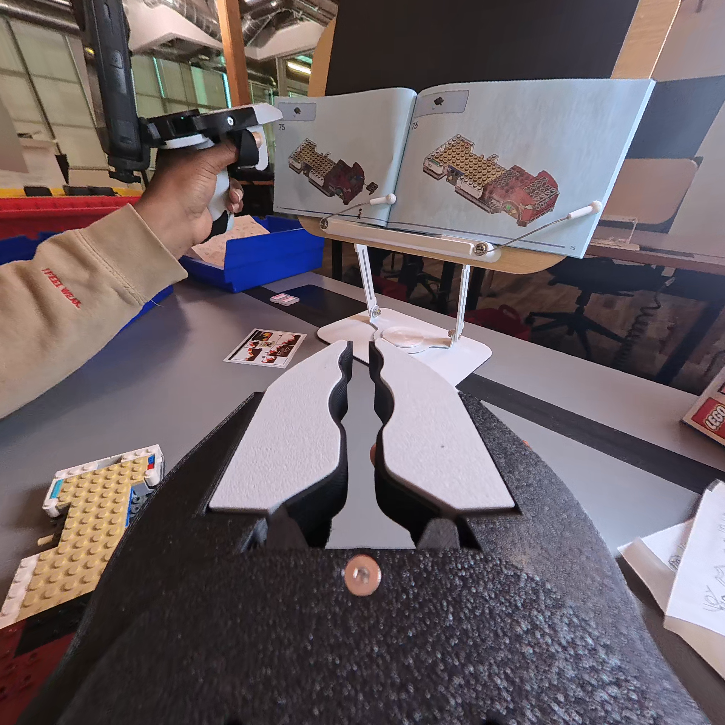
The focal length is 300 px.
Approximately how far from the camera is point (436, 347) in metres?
0.44

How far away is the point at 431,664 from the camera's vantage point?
4.1 centimetres

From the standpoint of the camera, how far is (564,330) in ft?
7.12

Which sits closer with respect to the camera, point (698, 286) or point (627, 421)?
point (627, 421)

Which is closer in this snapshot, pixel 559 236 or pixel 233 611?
pixel 233 611

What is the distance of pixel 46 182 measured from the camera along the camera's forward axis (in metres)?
1.04

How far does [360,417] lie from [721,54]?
556.1 cm

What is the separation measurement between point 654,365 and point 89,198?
9.099 feet

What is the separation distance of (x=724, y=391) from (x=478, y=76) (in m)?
0.38

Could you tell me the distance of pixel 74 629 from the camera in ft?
0.47

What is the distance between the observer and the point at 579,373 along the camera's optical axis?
0.41 m

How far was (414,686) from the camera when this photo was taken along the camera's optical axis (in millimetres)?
39

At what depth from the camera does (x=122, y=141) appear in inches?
10.14

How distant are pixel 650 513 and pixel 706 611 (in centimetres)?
10.0

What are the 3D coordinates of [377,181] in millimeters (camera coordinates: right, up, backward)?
(16, 194, -326)

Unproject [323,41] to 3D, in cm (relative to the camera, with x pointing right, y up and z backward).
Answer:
(-4.6, 37.5, -35.5)

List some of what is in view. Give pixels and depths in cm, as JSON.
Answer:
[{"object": "white stand", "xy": [408, 341], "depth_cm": 43.6}, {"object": "sticker sheet", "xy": [267, 347], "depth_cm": 42.7}, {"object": "open instruction booklet", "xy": [510, 129], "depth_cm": 26.3}, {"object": "toy box", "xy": [710, 412], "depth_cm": 30.6}, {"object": "grey table", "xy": [176, 392], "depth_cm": 33.5}]
